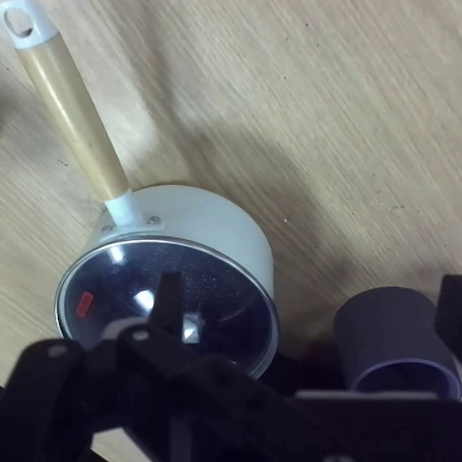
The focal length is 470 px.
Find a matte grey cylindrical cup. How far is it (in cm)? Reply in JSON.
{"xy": [395, 355], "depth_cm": 35.9}
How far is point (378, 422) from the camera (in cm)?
8.9
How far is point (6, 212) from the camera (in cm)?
40.9
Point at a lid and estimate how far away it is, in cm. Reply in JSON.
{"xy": [107, 287], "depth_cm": 33.1}
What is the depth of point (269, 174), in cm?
36.7
